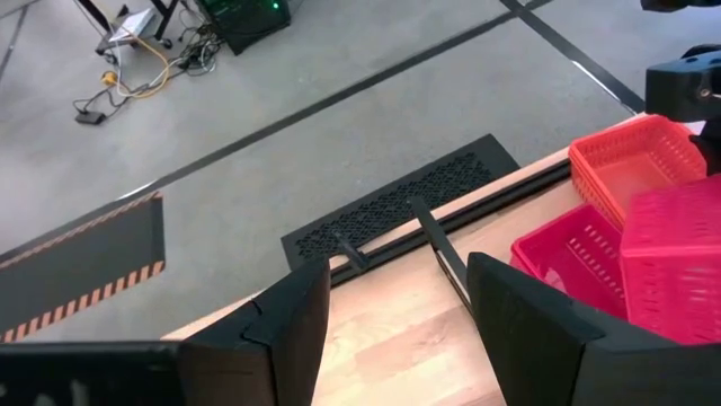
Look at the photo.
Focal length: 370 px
Horizontal alignment with the red basket at (x=567, y=253) requires moving which way, left or right? right
Along the approach axis, how far is the red basket at (x=567, y=253) ahead of the jaws (centimetres)? Just the number. 25.9
